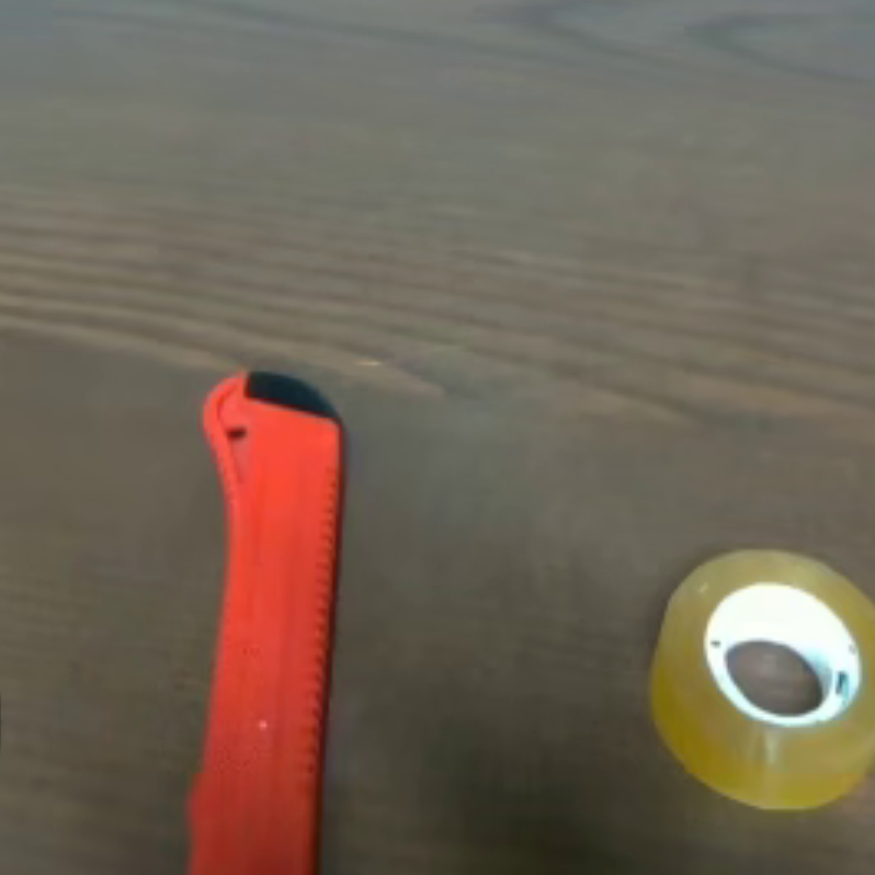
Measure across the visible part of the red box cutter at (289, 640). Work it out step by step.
Actual span: about 2.4 cm
Opposite edges: (222, 637), (330, 642)
Span in pixels = sqrt((330 - 222)^2 + (642 - 637)^2) = 108 px
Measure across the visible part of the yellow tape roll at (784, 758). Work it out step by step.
Actual span: about 5.7 cm
Opposite edges: (719, 791), (829, 570)
Span in pixels = sqrt((829 - 719)^2 + (791 - 570)^2) = 247 px
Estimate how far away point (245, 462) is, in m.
0.275
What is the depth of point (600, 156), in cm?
41.6
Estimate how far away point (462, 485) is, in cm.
29.3
